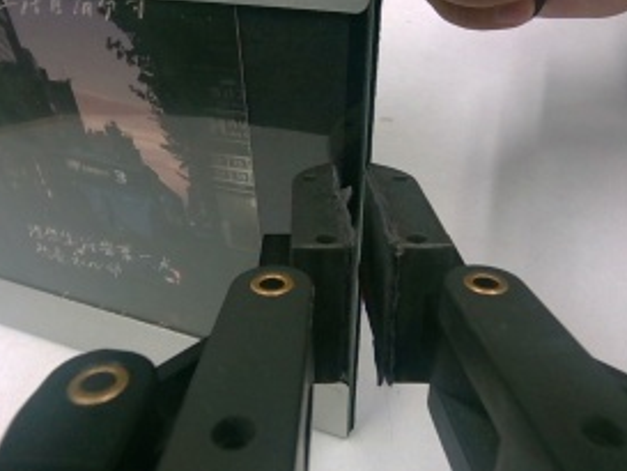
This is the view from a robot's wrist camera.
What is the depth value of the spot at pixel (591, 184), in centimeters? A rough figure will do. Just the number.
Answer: 22
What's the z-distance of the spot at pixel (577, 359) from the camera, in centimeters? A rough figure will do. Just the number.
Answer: 6
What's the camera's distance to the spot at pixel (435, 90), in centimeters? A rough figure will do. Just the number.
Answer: 27
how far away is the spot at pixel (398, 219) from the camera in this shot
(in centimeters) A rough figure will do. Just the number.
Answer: 9
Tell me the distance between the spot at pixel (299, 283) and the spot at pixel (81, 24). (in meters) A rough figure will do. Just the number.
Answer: 0.08
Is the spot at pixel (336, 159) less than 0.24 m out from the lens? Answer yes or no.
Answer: yes
